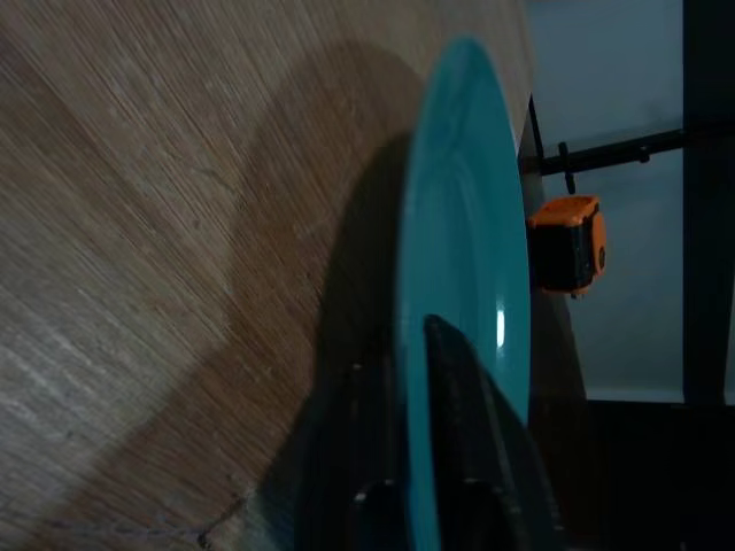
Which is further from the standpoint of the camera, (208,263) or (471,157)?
(471,157)

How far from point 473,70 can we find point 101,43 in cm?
12.0

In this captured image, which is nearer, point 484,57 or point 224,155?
point 224,155

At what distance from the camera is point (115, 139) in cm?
7.1

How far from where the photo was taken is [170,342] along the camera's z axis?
0.250ft

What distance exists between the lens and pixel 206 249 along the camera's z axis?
8.3cm

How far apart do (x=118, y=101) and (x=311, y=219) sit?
49 millimetres

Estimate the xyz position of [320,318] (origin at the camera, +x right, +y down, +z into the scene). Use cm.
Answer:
(-1.3, 1.1, 11.1)

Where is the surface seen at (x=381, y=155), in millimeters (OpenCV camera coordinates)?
(3, -39, 148)

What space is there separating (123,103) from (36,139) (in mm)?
16

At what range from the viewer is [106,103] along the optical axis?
7.0 cm

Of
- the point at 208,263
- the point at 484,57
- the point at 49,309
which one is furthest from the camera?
the point at 484,57

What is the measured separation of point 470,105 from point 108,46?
12.6cm

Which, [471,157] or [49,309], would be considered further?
[471,157]

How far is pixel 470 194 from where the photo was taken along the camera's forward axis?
0.199 m

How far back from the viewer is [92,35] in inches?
2.73

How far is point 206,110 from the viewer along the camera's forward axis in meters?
0.087

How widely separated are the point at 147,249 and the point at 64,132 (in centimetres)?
2.0

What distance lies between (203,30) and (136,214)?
0.136 ft

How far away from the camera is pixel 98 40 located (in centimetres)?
7.0

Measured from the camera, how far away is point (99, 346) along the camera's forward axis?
6.7 centimetres

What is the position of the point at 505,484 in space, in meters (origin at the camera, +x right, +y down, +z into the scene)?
(0.019, 0.030, 0.064)

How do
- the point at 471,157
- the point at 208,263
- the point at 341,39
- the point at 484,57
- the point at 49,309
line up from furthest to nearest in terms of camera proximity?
the point at 471,157, the point at 484,57, the point at 341,39, the point at 208,263, the point at 49,309
